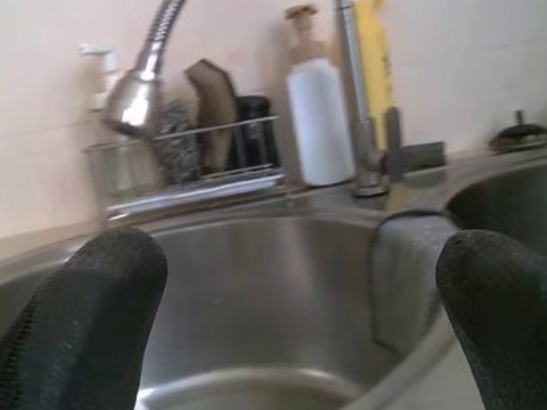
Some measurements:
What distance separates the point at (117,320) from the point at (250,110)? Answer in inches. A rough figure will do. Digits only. 19
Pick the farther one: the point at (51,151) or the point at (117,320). point at (51,151)
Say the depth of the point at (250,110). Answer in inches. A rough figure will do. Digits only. 22
